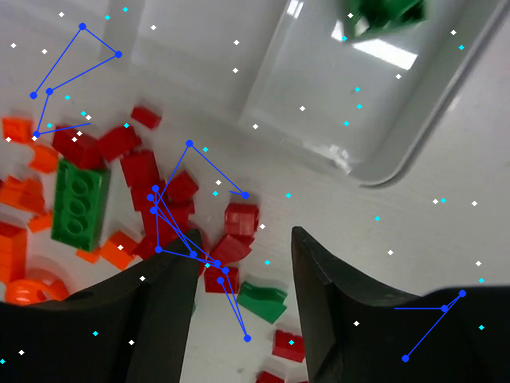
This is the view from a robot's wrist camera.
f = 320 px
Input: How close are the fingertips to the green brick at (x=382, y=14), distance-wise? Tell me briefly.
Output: Around 117 mm, I'd say.
